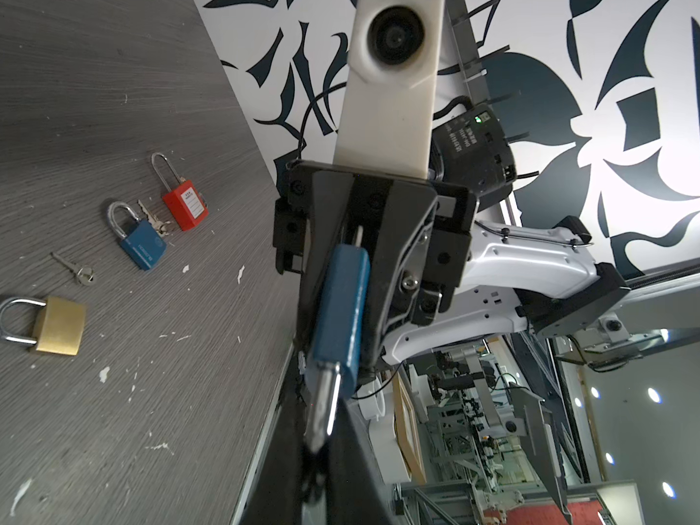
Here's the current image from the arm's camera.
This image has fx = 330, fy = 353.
Someone who gets it right says the loose small key at pixel (76,268) is on which side of the gripper in the camera view, right or left?
left
Suppose the brass padlock at pixel (58,326) and the red padlock at pixel (185,206) traded spots. Would the brass padlock at pixel (58,326) then be nearer the camera than the red padlock at pixel (185,206)?
no
If the wrist camera rolled 180 degrees about its lens axis, on which side of the red padlock at pixel (185,206) would the loose small key at pixel (76,268) appear, left or right?
right
A guess about which side of the red padlock at pixel (185,206) the brass padlock at pixel (58,326) is on turned out incorrect. Which side was guessed, left or right?
right
